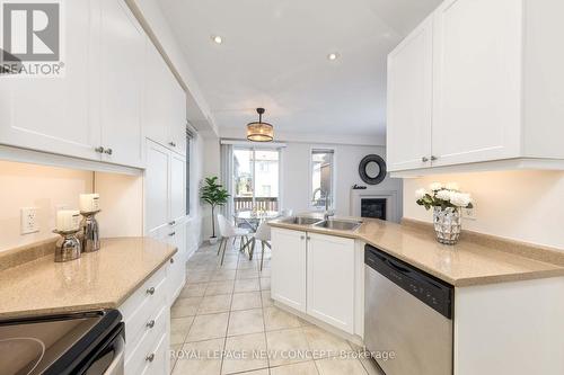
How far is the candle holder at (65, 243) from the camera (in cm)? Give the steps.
Endpoints: (66, 230), (66, 261)
Physical size ≈ 15.9 cm
Apparent size = 261 − 230 = 31 px
Focal length ≈ 220 px
Distance from the camera = focal length × physical size ÷ apparent size = 220 × 15.9 ÷ 31 = 112.8 cm
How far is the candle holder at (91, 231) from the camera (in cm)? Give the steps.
Endpoints: (89, 211), (90, 252)
Physical size ≈ 23.4 cm
Apparent size = √((90 − 89)² + (252 − 211)²) = 41 px
Distance from the camera = focal length × physical size ÷ apparent size = 220 × 23.4 ÷ 41 = 125.6 cm
